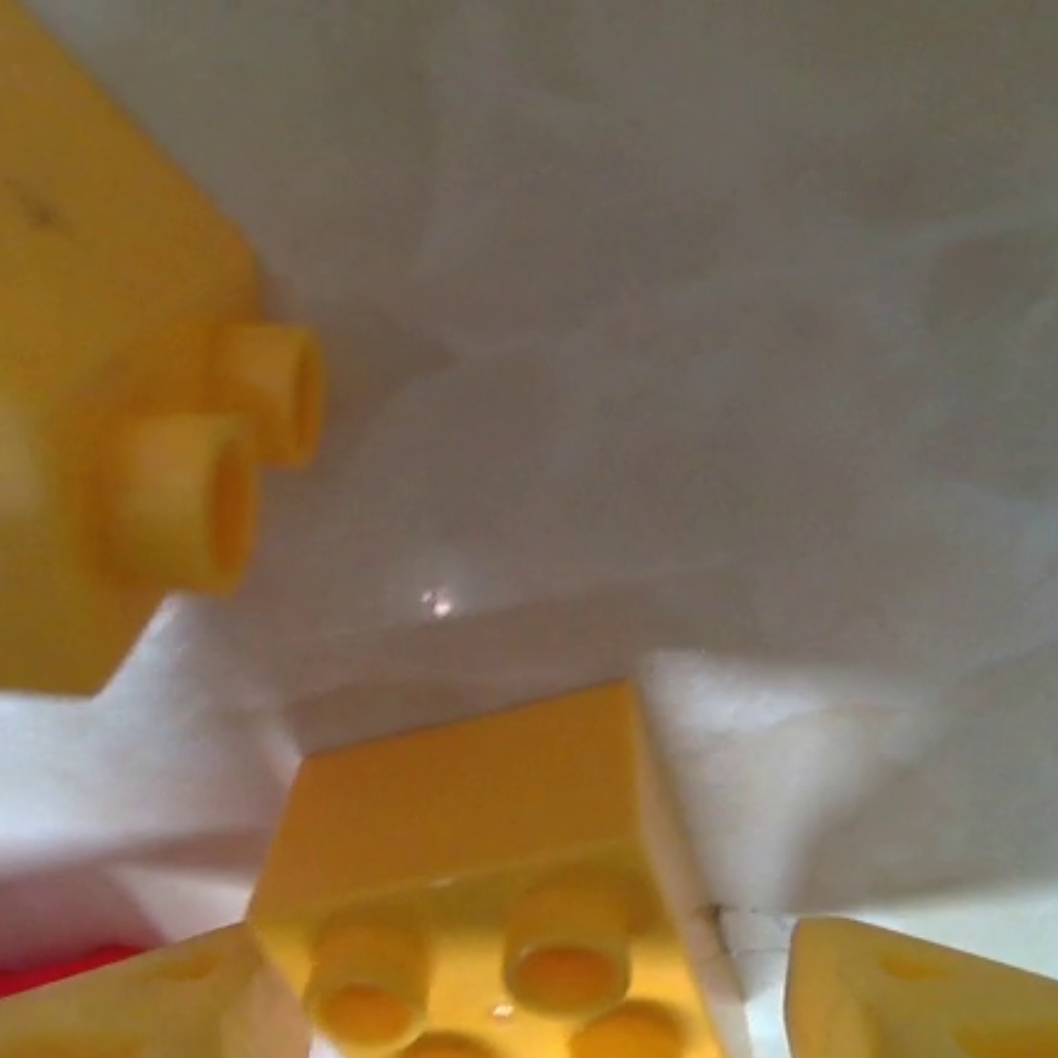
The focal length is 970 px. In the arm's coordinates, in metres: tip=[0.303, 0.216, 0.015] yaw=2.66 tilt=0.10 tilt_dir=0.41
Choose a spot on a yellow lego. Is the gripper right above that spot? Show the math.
Yellow lego: pixel (524, 961)
Where the gripper would land: (551, 964)
Offset right in the image ≈ -0.002 m
Offset up in the image ≈ 0.018 m
Image right, in the arm's axes = (cos(yaw), sin(yaw)) = (cos(2.66), sin(2.66)) = (-0.886, 0.463)
Image up, in the arm's axes = (-sin(yaw), cos(yaw)) = (-0.463, -0.886)
Move = offset right · image right + offset up · image up = -0.002 · (-0.886, 0.463) + 0.018 · (-0.463, -0.886) = (-0.007, -0.017) m
Goal = tip + move = (0.303, 0.216) + (-0.007, -0.017) = (0.296, 0.199) m
Length of the move = √((-0.007)² + (-0.017)²) = 0.018 m
Lined up (within 0.02 m)? 0.018 < 0.02, so yes
